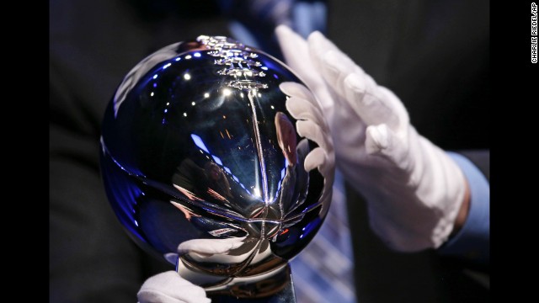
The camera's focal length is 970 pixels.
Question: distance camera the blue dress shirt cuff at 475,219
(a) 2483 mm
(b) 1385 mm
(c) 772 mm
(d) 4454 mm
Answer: c

